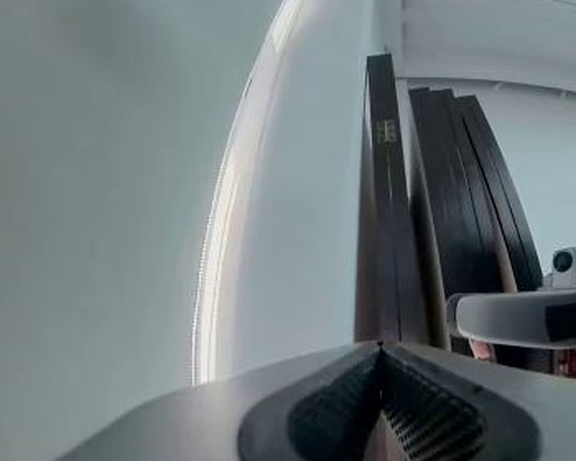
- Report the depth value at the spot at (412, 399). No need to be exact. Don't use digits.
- seven centimetres
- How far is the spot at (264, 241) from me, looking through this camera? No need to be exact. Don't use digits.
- forty-one centimetres
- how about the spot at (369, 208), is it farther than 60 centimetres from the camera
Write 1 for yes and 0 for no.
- 0
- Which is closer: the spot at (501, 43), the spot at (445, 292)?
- the spot at (445, 292)
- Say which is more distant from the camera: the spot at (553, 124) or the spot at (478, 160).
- the spot at (553, 124)
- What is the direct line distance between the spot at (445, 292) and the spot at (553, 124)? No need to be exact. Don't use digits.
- one hundred eighty-four centimetres
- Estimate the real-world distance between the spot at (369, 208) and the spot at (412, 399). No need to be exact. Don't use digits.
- thirty-seven centimetres
